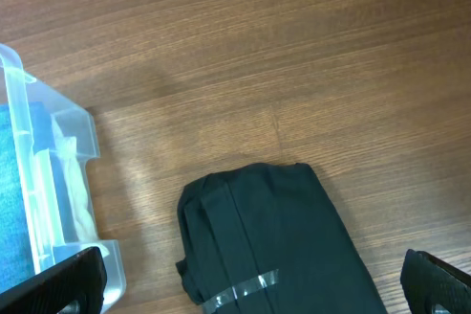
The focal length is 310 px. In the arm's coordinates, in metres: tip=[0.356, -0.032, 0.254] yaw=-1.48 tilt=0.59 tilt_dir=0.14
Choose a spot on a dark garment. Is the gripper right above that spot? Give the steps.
Dark garment: pixel (260, 222)
Where the gripper would land: (269, 219)
Error right in the image ≈ -0.008 m
Error up in the image ≈ -0.003 m
Image right, in the arm's axes = (cos(yaw), sin(yaw)) = (cos(-1.48), sin(-1.48)) = (0.091, -0.996)
Image up, in the arm's axes = (-sin(yaw), cos(yaw)) = (0.996, 0.091)
Move = error right × image right + error up × image up = -0.008 × (0.091, -0.996) + (-0.003) × (0.996, 0.091) = (-0.004, 0.008) m
Goal = tip + move = (0.356, -0.032) + (-0.004, 0.008) = (0.352, -0.024) m
Distance to move = √((-0.004)² + 0.008²) = 0.009 m
Lined up (within 0.02 m)? 0.009 < 0.02, so yes
